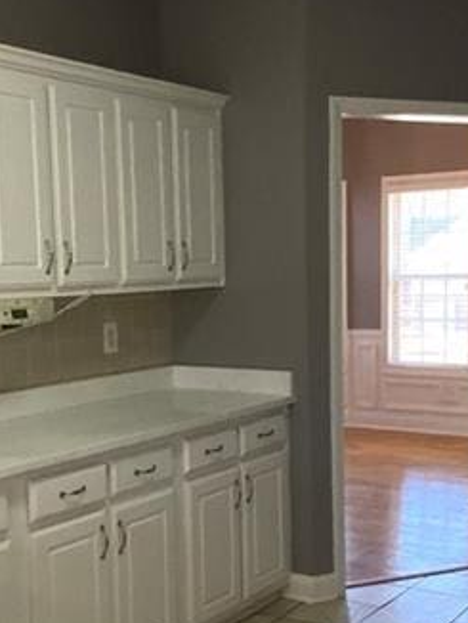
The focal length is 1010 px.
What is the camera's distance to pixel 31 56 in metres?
3.43

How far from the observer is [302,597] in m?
4.34

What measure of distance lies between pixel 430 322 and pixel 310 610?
4.65 meters

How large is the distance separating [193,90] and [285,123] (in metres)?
0.40

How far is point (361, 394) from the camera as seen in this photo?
8837 millimetres

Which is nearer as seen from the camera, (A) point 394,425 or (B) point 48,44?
(B) point 48,44

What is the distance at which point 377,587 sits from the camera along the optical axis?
14.9 feet

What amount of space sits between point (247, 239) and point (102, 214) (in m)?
0.85

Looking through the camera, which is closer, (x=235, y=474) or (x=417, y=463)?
(x=235, y=474)

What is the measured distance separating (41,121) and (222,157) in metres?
1.13

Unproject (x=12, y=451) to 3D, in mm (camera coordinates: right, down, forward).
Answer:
(-696, 442, 3149)

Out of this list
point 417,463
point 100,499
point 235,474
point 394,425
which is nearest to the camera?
point 100,499

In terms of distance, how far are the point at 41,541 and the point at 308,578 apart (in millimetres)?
1617

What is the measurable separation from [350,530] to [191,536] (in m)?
2.01

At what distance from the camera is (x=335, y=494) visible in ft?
14.4

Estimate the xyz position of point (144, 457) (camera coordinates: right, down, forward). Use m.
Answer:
(-0.31, 0.51, 3.51)

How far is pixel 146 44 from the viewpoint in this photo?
4.55 metres

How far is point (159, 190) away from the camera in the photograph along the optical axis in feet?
13.4

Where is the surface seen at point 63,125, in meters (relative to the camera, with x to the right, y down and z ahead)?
(-0.60, -0.65, 3.58)

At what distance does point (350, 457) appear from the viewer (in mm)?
7618

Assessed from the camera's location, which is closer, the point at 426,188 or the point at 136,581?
the point at 136,581

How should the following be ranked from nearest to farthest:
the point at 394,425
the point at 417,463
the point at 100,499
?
the point at 100,499 → the point at 417,463 → the point at 394,425

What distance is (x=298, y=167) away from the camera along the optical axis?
4.27 m
